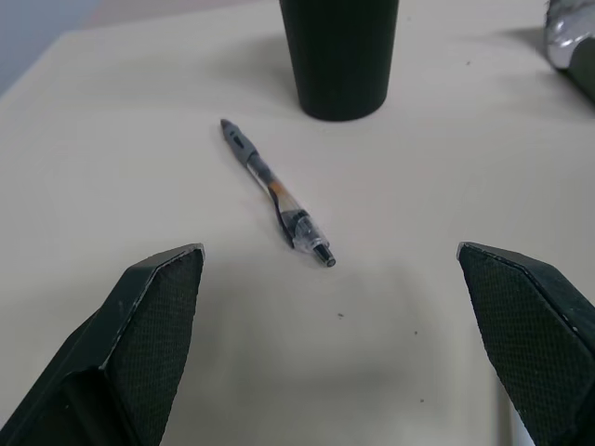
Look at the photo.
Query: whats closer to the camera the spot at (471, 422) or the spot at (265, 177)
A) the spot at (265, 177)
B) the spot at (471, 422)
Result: B)
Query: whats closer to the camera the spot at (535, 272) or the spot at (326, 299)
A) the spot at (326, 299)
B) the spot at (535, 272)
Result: B)
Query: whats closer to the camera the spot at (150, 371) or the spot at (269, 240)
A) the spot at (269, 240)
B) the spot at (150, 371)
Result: B)
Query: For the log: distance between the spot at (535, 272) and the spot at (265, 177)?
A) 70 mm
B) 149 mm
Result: B)
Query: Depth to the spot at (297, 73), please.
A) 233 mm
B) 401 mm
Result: A)
